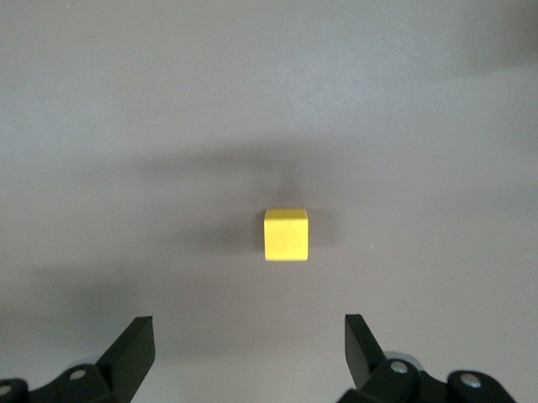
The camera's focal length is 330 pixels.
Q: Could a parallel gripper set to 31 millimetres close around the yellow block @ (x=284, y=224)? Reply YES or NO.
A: NO
